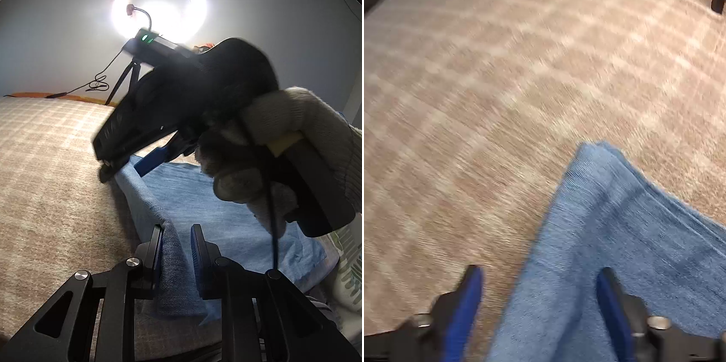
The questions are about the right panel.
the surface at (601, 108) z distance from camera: 189 mm
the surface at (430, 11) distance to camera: 275 mm
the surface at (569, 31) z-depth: 221 mm
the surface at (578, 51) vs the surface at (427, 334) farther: The surface at (578, 51)
